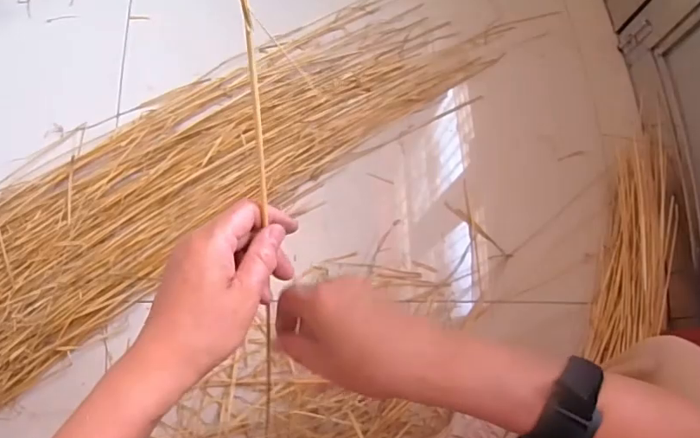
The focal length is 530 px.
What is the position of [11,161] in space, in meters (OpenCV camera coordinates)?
(-0.522, -0.113, 0.716)

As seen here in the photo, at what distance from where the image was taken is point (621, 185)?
80.1cm

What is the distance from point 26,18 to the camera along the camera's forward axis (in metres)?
0.786

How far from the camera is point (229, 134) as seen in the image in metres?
0.737

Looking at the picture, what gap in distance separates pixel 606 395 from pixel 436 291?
0.470 metres

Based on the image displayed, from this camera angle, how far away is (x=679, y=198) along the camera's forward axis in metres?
0.799

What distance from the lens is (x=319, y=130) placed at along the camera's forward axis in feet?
2.487

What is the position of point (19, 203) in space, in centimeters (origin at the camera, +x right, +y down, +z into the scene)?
(-48.4, -4.2, 68.4)

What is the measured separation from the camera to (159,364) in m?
0.272

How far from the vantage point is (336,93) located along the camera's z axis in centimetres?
78.6

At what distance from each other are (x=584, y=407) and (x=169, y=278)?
10.02 inches

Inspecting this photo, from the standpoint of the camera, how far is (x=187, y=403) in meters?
0.657

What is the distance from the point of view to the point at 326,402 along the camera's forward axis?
2.151 feet

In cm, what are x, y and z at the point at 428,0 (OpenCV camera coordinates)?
(14.8, -37.9, 86.5)
